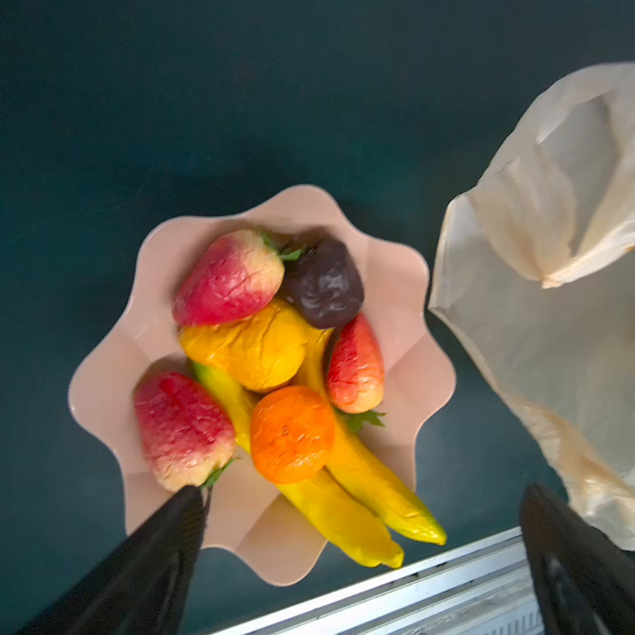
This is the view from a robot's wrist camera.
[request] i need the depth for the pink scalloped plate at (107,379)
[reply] 212 mm
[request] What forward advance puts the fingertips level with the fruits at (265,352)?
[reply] 133 mm
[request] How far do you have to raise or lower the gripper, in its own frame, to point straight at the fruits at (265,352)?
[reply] down: 37 mm
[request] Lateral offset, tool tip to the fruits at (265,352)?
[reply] left: 60 mm
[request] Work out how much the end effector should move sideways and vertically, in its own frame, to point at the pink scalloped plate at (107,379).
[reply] left: 150 mm; down: 41 mm
